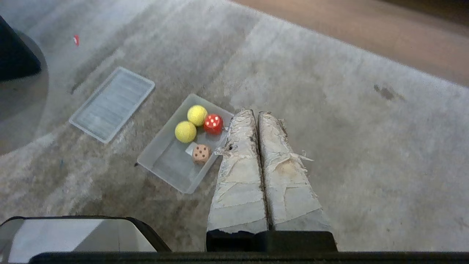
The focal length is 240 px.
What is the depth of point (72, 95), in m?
0.873
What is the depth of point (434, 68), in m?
0.847
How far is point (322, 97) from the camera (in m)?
0.811
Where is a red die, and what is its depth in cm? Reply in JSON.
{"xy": [214, 121], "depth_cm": 72.5}
